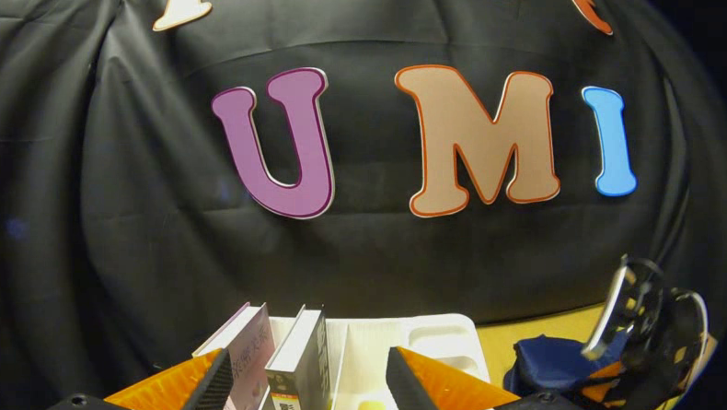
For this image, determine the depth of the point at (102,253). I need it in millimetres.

Roughly 419 mm.

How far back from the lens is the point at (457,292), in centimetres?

Roughly 57.8 cm.

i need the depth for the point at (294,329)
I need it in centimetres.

I'd say 31.1 cm.

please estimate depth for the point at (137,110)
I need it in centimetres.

About 48.6 cm.

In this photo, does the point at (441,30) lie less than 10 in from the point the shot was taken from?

nope

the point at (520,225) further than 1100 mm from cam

nope

